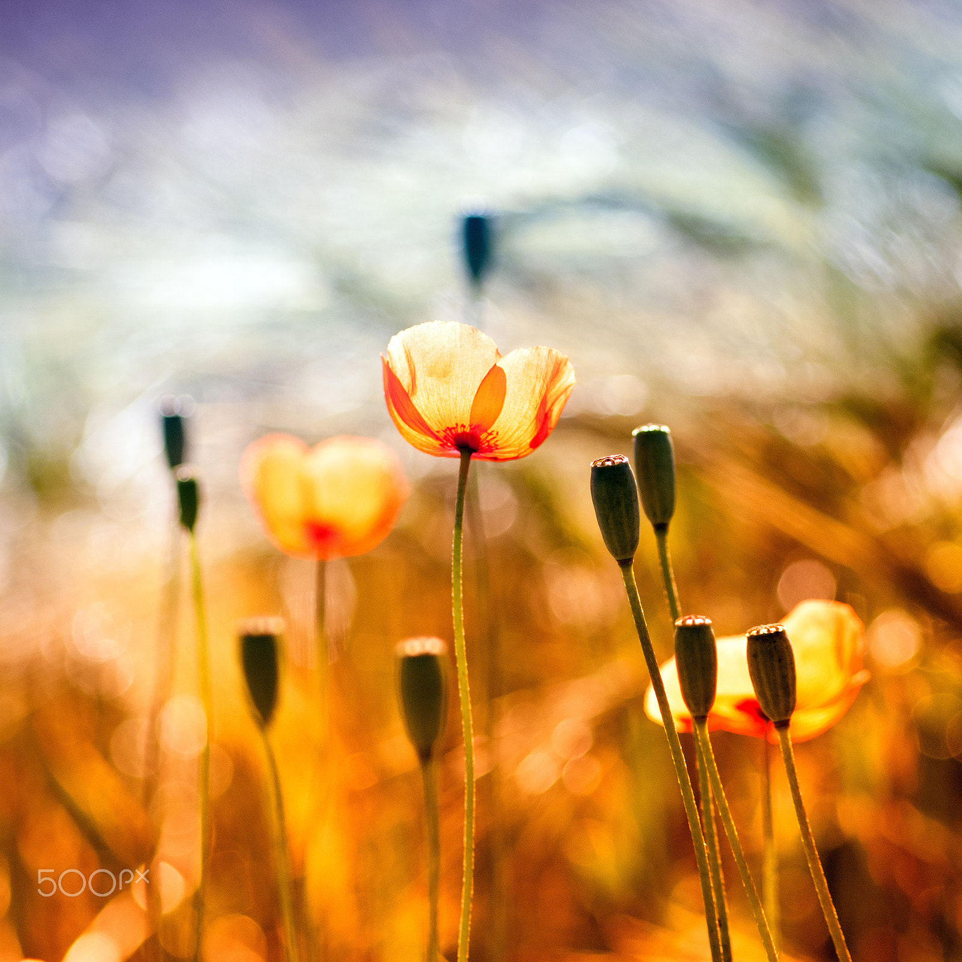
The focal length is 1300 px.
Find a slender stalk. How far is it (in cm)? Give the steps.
Location: (769, 851)
Edge pixels: (766, 731), (775, 943)
Apparent size = sqrt((775 - 766)^2 + (943 - 731)^2) = 212 px
Physical size: about 3.6 cm
Depth = focal length * physical size / apparent size = 1300 * 3.6 / 212 = 22.1 cm
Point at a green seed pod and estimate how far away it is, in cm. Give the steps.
Location: (422, 692)
Edge pixels: (421, 638), (426, 761)
Apparent size = sqrt((426 - 421)^2 + (761 - 638)^2) = 123 px
Physical size: about 2.1 cm
Depth = focal length * physical size / apparent size = 1300 * 2.1 / 123 = 22.2 cm
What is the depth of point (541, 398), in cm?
22.1
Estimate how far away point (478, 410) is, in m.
0.226
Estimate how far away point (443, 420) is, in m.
0.231
